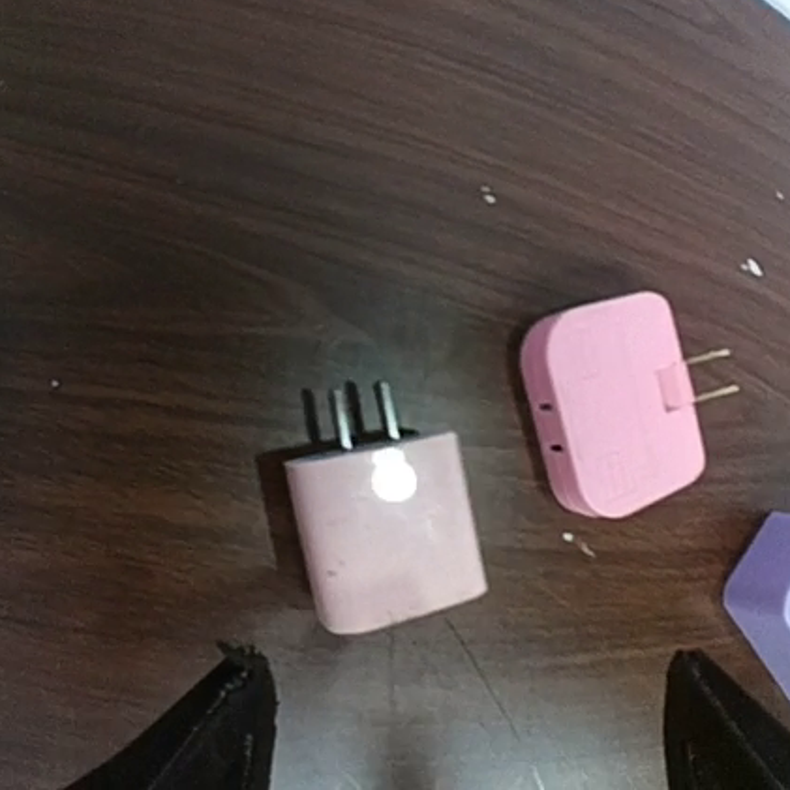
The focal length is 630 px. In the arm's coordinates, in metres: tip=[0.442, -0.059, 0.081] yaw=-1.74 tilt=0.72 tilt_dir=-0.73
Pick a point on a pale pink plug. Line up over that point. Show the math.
Pale pink plug: at (387, 533)
Where the gripper would land: (377, 618)
Error right in the image ~ 0.003 m
Error up in the image ~ 0.021 m
Image right, in the arm's axes = (cos(yaw), sin(yaw)) = (cos(-1.74), sin(-1.74)) = (-0.168, -0.986)
Image up, in the arm's axes = (-sin(yaw), cos(yaw)) = (0.986, -0.168)
Move = error right * image right + error up * image up = 0.003 * (-0.168, -0.986) + 0.021 * (0.986, -0.168) = (0.020, -0.006) m
Target = tip + move = (0.442, -0.059) + (0.020, -0.006) = (0.462, -0.065) m
Length of the move = sqrt(0.020**2 + (-0.006)**2) = 0.021 m
Lined up before the move (within 0.02 m)? 0.021 >= 0.02, so no
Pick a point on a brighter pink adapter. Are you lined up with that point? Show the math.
Brighter pink adapter: at (612, 406)
Where the gripper would land: (377, 618)
Error right in the image ~ 0.075 m
Error up in the image ~ 0.054 m
Image right, in the arm's axes = (cos(yaw), sin(yaw)) = (cos(-1.74), sin(-1.74)) = (-0.168, -0.986)
Image up, in the arm's axes = (-sin(yaw), cos(yaw)) = (0.986, -0.168)
Move = error right * image right + error up * image up = 0.075 * (-0.168, -0.986) + 0.054 * (0.986, -0.168) = (0.041, -0.083) m
Target = tip + move = (0.442, -0.059) + (0.041, -0.083) = (0.483, -0.142) m
Length of the move = sqrt(0.041**2 + (-0.083)**2) = 0.093 m
Lined up (within 0.02 m)? 0.093 >= 0.02, so no
